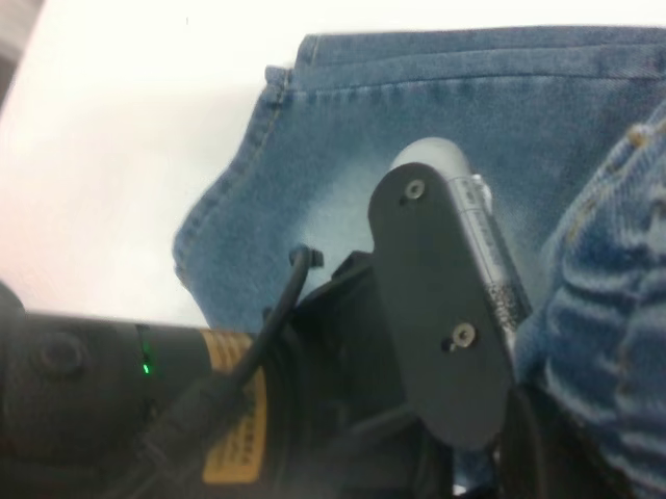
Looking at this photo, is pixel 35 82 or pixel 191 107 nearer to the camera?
pixel 191 107

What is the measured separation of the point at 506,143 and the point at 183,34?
1.198 feet

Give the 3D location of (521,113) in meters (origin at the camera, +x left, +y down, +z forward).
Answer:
(-0.081, -0.059, 0.266)

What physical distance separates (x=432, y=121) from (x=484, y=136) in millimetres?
28

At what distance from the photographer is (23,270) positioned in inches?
25.02

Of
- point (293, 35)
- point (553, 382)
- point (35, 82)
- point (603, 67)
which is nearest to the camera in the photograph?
point (553, 382)

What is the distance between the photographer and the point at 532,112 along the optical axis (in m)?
0.264

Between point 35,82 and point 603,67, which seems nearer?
point 603,67

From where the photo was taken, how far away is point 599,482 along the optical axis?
0.088m

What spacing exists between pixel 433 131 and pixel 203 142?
24.4cm

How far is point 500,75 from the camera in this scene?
0.276 metres

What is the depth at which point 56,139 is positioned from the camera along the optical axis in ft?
2.160

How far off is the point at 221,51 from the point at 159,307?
0.668 feet

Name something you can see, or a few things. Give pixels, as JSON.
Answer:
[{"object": "ridged waistband", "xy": [613, 290]}]

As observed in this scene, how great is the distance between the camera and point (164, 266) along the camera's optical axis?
48.1cm

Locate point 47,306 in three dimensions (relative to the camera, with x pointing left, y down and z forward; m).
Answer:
(0.257, 0.047, 0.586)

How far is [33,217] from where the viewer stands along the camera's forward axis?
2.134 feet

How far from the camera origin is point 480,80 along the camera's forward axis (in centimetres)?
28.0
